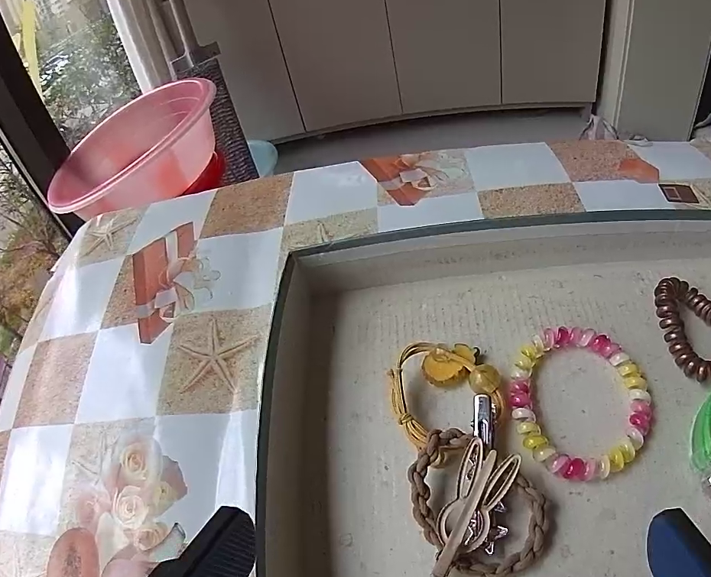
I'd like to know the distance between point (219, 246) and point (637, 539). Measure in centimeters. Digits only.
29.2

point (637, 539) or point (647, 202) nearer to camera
point (637, 539)

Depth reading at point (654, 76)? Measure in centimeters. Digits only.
99.7

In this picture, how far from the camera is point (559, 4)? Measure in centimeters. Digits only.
101.2

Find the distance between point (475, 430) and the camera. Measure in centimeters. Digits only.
17.5

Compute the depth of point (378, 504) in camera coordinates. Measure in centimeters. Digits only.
17.6

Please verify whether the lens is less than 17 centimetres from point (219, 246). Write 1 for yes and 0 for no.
0

